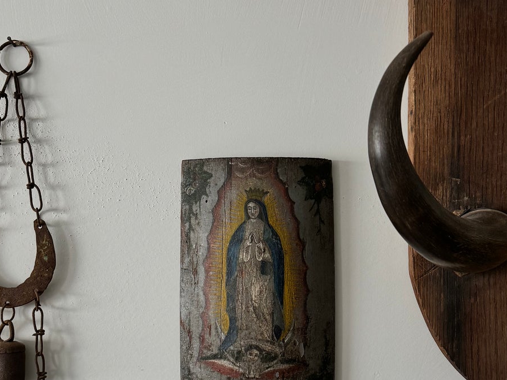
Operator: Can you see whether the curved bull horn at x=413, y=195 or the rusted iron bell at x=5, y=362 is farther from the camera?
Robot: rusted iron bell
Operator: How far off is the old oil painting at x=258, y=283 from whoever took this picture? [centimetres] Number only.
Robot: 115.3
